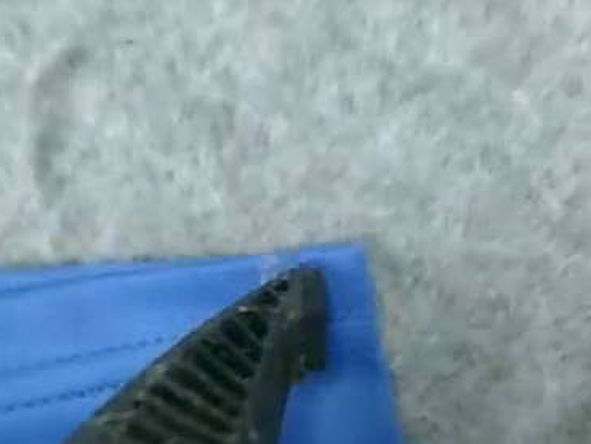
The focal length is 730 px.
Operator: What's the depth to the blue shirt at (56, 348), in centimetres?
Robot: 14.8 cm
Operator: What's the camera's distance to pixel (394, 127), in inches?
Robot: 5.4 in
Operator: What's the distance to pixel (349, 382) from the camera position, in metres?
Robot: 0.144 m
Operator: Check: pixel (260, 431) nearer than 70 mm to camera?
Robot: no
